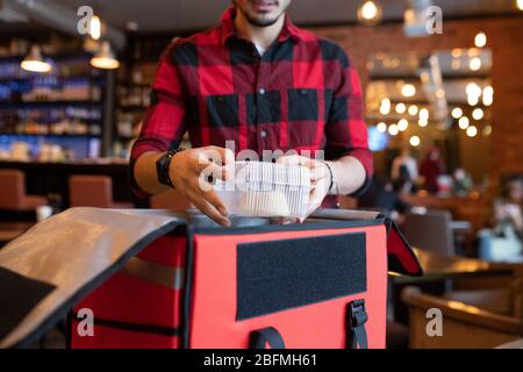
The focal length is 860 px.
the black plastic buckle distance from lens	1.5 metres
